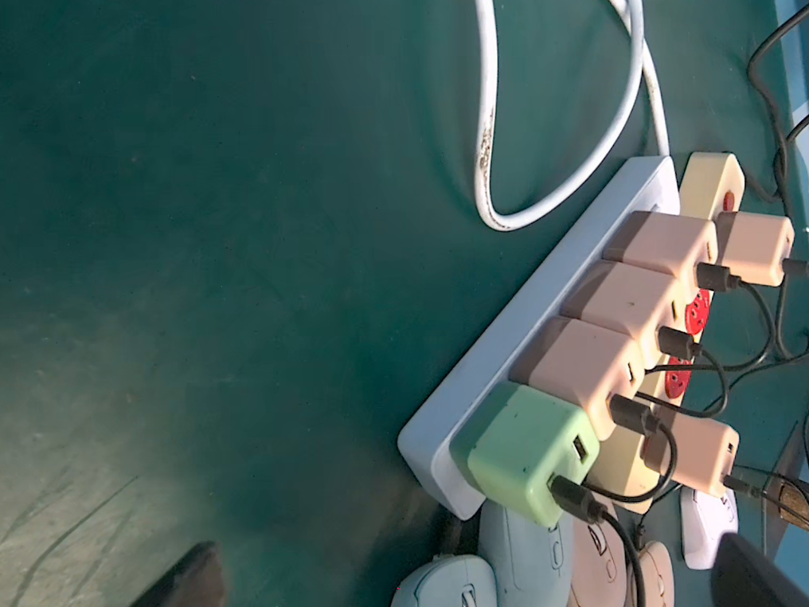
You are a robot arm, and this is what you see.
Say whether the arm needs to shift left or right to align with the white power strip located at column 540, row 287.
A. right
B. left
A
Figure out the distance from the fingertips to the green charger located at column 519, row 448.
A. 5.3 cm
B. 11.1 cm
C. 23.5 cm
B
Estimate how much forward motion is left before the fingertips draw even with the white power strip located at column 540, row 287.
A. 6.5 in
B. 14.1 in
A
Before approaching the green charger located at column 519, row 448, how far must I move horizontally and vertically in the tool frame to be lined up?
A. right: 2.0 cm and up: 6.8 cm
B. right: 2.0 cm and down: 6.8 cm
B
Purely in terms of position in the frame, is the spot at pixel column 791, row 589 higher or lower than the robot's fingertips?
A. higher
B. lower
B
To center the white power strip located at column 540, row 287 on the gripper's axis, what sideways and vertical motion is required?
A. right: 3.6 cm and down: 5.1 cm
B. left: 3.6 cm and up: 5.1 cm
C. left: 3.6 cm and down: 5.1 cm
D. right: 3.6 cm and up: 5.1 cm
A
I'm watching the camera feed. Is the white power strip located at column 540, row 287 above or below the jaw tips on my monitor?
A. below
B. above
B
